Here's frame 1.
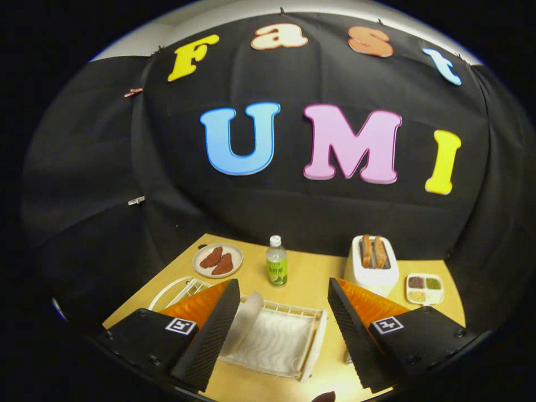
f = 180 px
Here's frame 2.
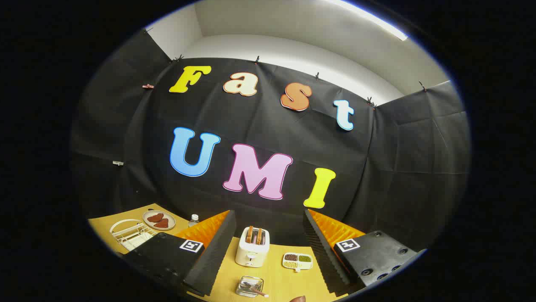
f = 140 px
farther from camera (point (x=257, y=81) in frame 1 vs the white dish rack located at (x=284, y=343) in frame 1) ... point (x=257, y=81) in frame 1
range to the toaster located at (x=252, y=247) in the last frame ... 0.39 m
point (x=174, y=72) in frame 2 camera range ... 0.77 m
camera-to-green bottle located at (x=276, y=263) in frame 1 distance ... 0.46 m
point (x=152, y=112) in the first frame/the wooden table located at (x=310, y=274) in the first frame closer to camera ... the wooden table located at (x=310, y=274) in the first frame
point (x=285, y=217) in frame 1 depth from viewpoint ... 0.72 m
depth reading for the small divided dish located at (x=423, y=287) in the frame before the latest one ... 0.36 m
